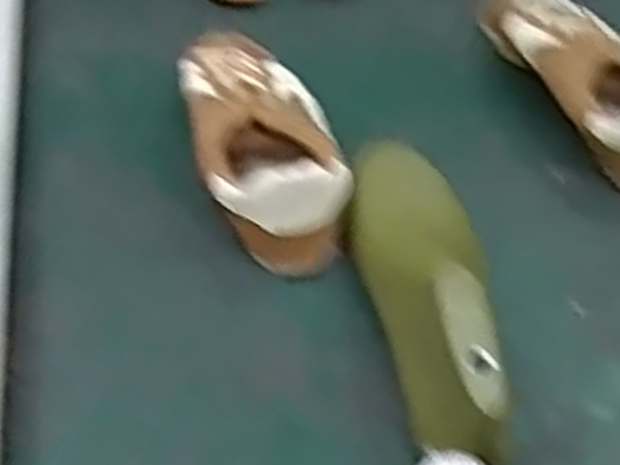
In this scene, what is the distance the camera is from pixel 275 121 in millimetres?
714

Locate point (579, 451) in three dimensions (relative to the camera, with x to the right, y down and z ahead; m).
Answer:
(0.157, 0.128, 0.631)

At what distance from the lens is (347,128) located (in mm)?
811

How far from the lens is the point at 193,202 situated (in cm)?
73.4

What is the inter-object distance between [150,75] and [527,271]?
32.7 cm

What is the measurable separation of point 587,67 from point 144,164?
0.34 meters

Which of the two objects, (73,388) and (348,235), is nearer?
(73,388)

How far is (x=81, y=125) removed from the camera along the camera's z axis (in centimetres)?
77.1

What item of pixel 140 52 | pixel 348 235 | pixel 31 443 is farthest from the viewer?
pixel 140 52

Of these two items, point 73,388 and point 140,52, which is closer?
point 73,388

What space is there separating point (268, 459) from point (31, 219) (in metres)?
0.24

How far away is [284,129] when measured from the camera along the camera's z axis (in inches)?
28.13

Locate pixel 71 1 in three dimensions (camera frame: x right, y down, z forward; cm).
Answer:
(-20.7, -19.9, 85.4)

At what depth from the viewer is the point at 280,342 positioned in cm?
67.5

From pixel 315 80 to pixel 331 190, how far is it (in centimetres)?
19.8

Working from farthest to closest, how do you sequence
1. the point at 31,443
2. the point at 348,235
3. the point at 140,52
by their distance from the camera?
the point at 140,52
the point at 348,235
the point at 31,443

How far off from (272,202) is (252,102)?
0.09 meters

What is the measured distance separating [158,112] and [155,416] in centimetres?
25.5

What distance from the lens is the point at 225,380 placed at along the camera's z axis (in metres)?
0.66

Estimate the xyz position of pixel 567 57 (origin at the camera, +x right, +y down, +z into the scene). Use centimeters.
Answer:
(19.1, -13.2, 78.6)

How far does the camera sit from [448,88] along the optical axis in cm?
86.1

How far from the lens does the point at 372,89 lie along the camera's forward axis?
85.3cm

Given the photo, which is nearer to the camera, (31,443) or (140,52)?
(31,443)
